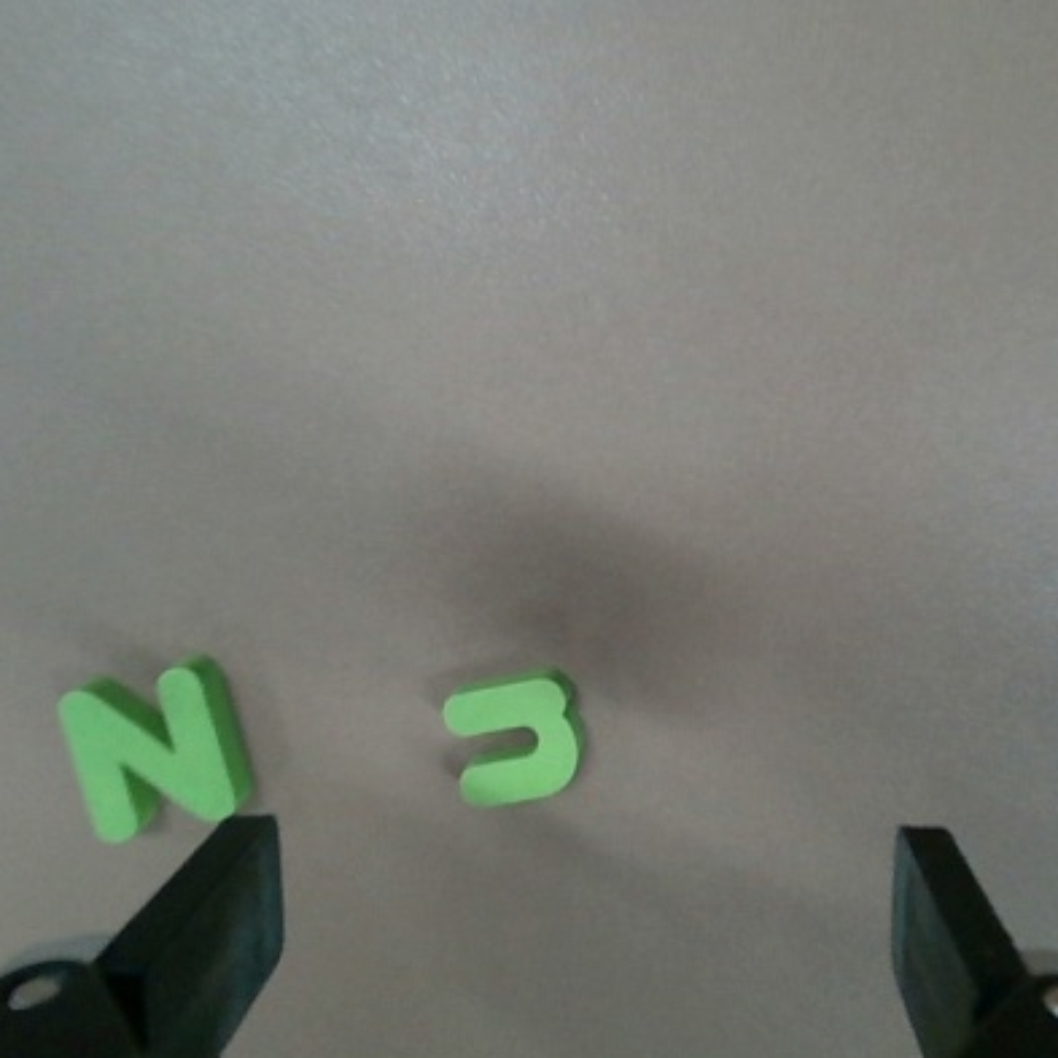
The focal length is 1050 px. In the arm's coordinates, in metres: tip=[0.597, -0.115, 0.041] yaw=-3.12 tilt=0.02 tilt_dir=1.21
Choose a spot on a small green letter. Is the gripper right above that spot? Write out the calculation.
Small green letter: pixel (135, 752)
Spot straight below the gripper: (605, 764)
Offset right in the image ≈ -0.092 m
Offset up in the image ≈ 0.007 m
Image right, in the arm's axes = (cos(yaw), sin(yaw)) = (cos(-3.12), sin(-3.12)) = (-1.000, -0.022)
Image up, in the arm's axes = (-sin(yaw), cos(yaw)) = (0.022, -1.000)
Move = offset right × image right + offset up × image up = -0.092 × (-1.000, -0.022) + 0.007 × (0.022, -1.000) = (0.092, -0.005) m
New position = tip + move = (0.597, -0.115) + (0.092, -0.005) = (0.689, -0.120) m
Length of the move = √(0.092² + (-0.005)²) = 0.092 m
Lined up (within 0.02 m)? 0.092 ≥ 0.02, so no
